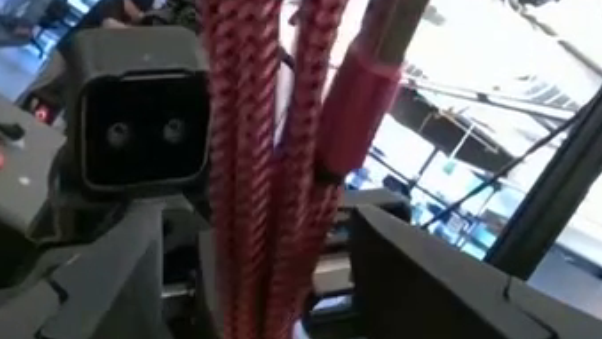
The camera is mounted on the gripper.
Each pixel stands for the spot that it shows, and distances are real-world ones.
Length of the straight line joining the spot at (535,103) and the spot at (84,73)? Roughly is fine. Answer: approx. 4.74 metres
is the spot at (84,73) closer than 0.3 metres to the camera
Return a boolean. Answer: true
Quick check: how far is the spot at (235,47) from the spot at (537,336)? Roughly is fine. Answer: approx. 0.05 metres
The spot at (403,300) is how far from the camera? Roughly is fine. Answer: approx. 0.09 metres
